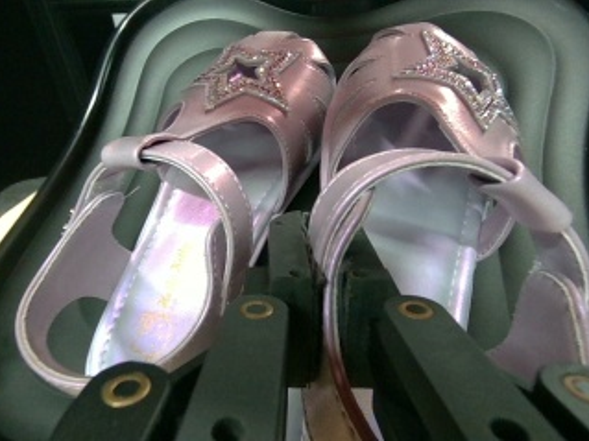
1. Find the distance between the spot at <423, 334> and the camera.
roughly 6.6 cm
2. Estimate how far from the lens the spot at <196, 115> is.
roughly 14.9 cm
3. Need depth of the spot at <473, 109> from the camera.
roughly 10.9 cm
4. The spot at <196, 115> to the spot at <473, 109>, how far?
roughly 9.4 cm
5. Let me know the depth of the spot at <475, 104>.
roughly 10.9 cm
6. Please identify which of the spot at <279, 290> and the spot at <554, 37> is nearest the camera.
the spot at <279, 290>
